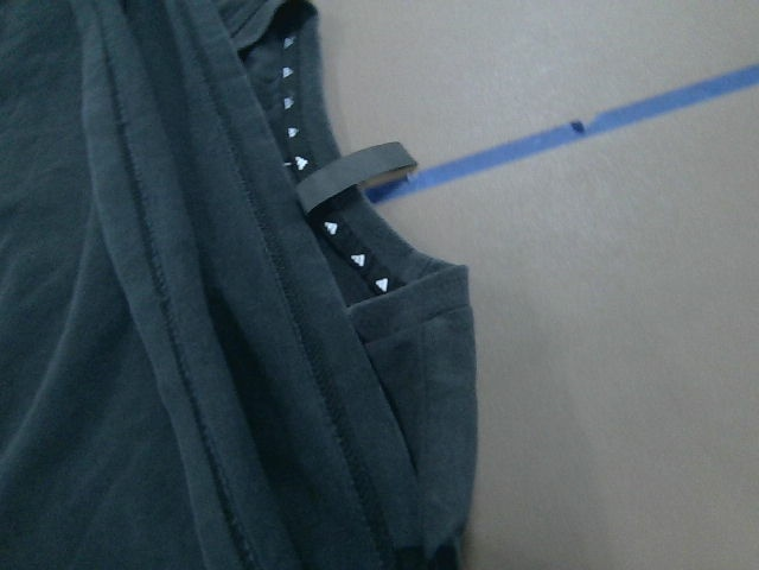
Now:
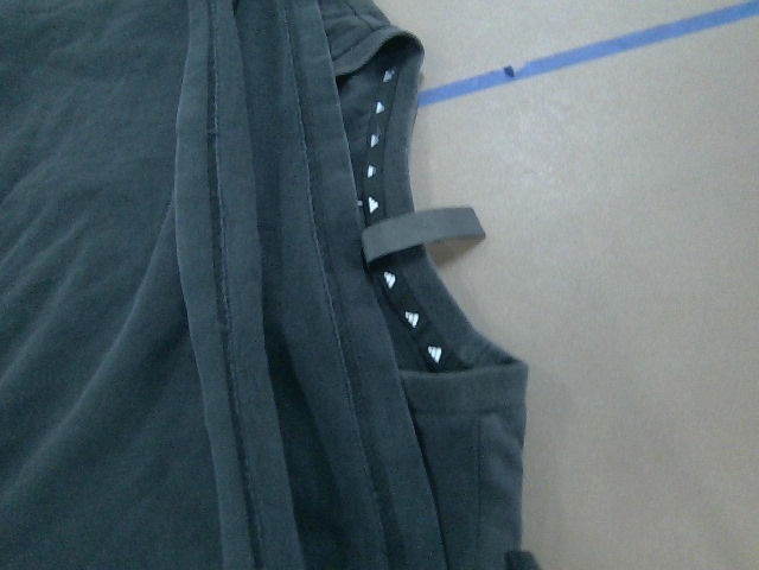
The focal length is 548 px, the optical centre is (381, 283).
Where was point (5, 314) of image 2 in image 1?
out of view
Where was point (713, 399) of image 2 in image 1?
out of view
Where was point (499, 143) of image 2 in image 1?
[576, 215]
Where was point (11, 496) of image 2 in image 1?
out of view
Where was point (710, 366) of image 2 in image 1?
out of view
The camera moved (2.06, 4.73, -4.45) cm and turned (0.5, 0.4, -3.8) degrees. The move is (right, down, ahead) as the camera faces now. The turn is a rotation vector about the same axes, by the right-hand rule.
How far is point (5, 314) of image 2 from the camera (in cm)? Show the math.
Match in image 1: out of view, so can't triangulate
Depth by eye ~ 26.2 cm
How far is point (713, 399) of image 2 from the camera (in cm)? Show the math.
Match in image 1: out of view, so can't triangulate
Depth by eye ~ 19.7 cm
